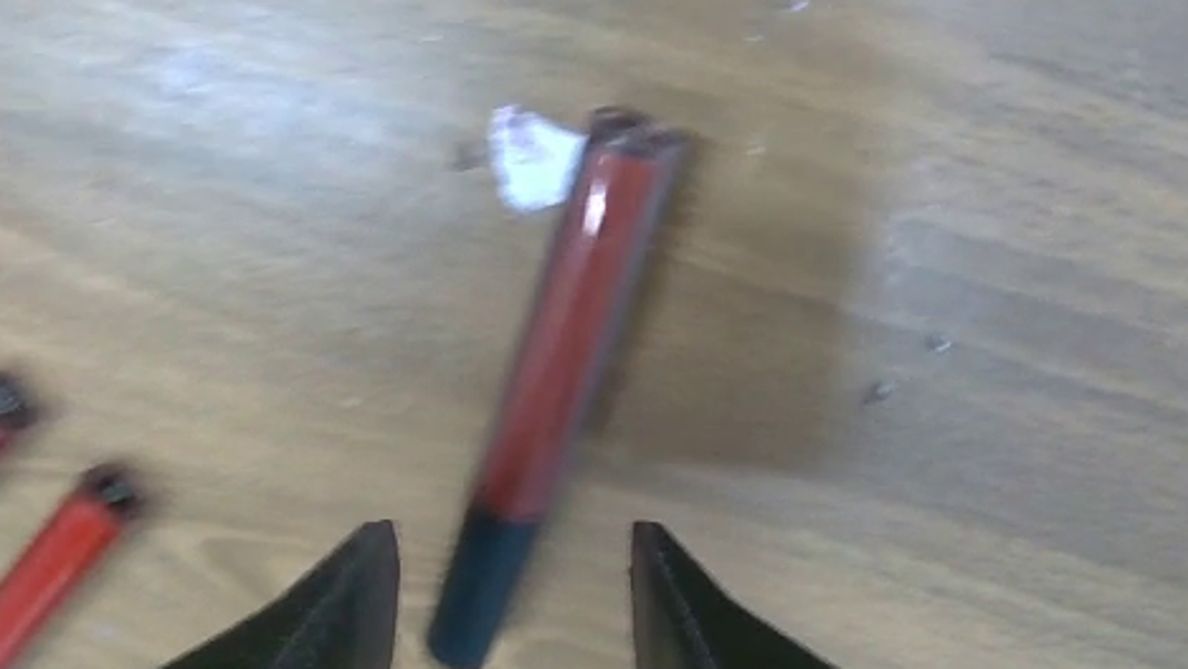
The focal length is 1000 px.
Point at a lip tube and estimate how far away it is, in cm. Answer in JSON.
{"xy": [631, 160], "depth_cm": 13.3}
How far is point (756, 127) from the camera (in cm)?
13.6
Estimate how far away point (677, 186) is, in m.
0.14
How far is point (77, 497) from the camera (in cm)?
18.4
